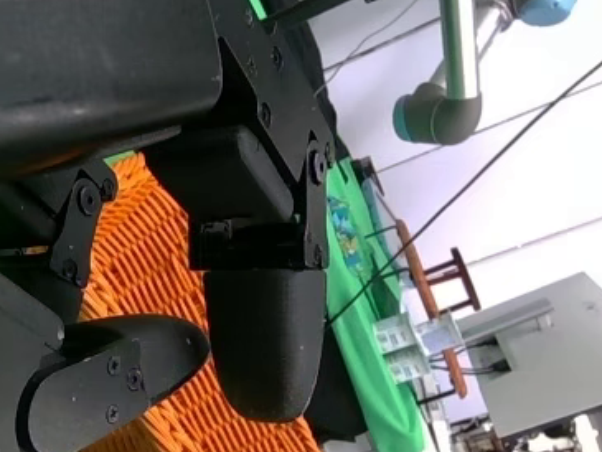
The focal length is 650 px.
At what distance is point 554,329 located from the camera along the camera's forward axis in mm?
1513

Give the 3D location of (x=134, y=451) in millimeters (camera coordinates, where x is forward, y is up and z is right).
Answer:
(273, -99, -73)

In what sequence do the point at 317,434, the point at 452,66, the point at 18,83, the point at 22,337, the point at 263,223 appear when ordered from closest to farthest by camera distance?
1. the point at 18,83
2. the point at 22,337
3. the point at 263,223
4. the point at 317,434
5. the point at 452,66

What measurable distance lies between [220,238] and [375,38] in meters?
1.854

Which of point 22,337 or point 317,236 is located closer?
point 22,337

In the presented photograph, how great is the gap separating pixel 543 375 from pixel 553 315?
0.217 m

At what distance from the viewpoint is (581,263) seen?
7.042 feet

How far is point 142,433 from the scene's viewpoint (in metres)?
0.256

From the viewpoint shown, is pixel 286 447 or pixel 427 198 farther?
pixel 427 198

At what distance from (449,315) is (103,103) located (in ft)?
3.210

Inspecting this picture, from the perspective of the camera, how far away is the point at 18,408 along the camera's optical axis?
3.72 inches

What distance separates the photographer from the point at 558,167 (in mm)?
2033

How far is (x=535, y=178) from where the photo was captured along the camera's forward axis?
2048 mm

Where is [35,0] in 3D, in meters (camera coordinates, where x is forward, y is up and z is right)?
(0.065, 0.023, -0.027)

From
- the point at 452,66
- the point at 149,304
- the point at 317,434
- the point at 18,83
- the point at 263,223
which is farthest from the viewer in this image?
the point at 452,66

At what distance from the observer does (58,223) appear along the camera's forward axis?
0.421ft

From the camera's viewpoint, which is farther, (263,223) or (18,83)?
(263,223)

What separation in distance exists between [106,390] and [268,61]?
0.068 m

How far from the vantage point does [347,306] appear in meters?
0.954

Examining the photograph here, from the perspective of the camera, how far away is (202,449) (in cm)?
44.4

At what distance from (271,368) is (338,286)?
2.687 ft

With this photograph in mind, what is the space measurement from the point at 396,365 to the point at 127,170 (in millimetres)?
743

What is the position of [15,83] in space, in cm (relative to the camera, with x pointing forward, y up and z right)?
(6.2, 1.4, -2.8)
